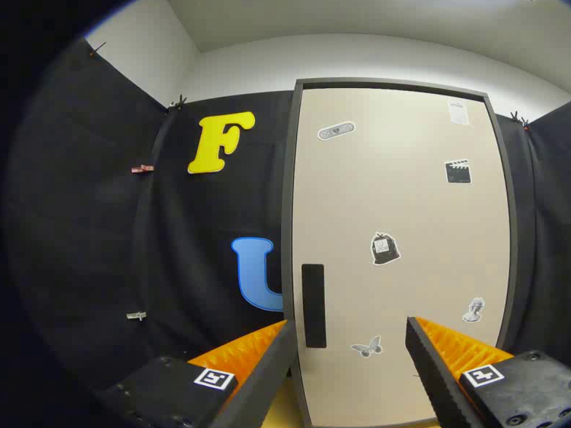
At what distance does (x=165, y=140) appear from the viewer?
1013 mm

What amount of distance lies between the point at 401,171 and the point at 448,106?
19.1cm

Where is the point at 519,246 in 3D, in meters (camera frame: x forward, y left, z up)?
(0.690, -1.049, -0.171)

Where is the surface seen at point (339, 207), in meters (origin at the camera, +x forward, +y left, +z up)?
(0.335, -0.077, 0.010)

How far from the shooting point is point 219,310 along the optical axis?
851mm

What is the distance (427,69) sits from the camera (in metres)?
0.912

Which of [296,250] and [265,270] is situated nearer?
[296,250]

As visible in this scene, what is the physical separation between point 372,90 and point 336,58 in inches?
37.16

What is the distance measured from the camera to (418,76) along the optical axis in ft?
2.992

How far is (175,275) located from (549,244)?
168.5 centimetres

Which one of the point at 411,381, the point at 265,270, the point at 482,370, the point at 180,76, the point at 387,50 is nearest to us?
the point at 482,370

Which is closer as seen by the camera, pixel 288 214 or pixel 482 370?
pixel 482 370

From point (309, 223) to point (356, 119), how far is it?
20.9 cm

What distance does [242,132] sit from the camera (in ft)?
3.096

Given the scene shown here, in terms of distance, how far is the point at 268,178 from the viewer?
2.930 feet

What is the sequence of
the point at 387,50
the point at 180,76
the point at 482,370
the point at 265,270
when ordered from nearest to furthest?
the point at 482,370
the point at 265,270
the point at 387,50
the point at 180,76

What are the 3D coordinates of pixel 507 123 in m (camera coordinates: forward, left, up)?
(0.768, -1.122, 0.597)

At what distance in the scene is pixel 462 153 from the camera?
0.300m

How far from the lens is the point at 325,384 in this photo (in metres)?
0.299

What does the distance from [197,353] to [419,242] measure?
104.3 cm

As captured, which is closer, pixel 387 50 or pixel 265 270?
pixel 265 270

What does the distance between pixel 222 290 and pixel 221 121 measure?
0.802m

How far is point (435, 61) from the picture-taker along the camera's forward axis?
2.991 ft
